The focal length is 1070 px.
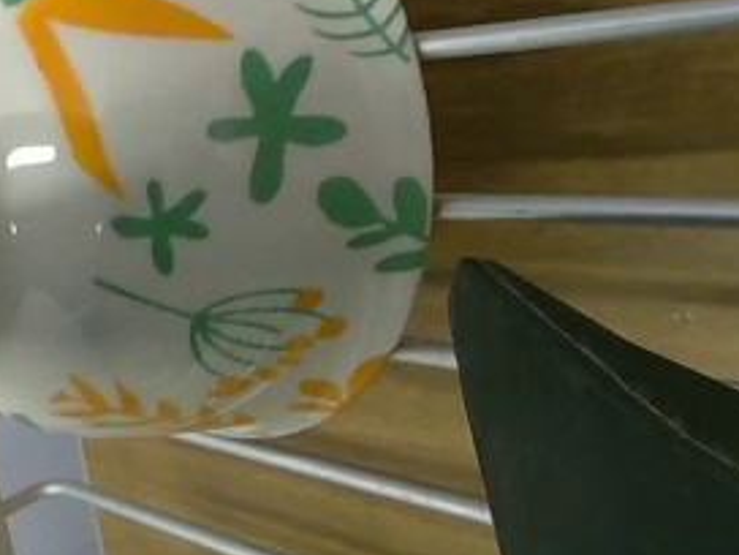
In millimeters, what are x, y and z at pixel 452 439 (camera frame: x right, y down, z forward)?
(16, 32, 226)

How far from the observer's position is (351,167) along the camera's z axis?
0.14m

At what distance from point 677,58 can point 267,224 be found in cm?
7.4

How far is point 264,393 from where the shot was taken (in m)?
0.16

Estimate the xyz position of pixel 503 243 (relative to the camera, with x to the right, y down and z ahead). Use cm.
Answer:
(2.4, -0.7, 20.1)

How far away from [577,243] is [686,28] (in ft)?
0.14

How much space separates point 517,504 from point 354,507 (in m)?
0.13

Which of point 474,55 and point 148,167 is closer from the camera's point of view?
point 148,167

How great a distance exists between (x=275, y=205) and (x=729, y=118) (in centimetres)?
7.4

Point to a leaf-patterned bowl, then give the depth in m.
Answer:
(137, 107), 0.126 m

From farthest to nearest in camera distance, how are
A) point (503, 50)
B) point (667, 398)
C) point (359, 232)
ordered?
point (503, 50) > point (359, 232) > point (667, 398)

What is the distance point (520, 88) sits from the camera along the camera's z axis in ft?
0.62

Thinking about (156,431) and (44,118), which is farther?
(156,431)

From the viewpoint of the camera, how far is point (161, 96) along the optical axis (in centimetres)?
12.7

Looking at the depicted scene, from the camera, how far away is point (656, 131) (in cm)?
17.6

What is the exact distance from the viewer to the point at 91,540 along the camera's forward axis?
37.7 centimetres

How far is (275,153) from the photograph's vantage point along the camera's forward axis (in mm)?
135

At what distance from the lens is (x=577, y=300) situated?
0.20m

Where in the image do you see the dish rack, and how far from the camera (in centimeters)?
(737, 14), 15.9 centimeters
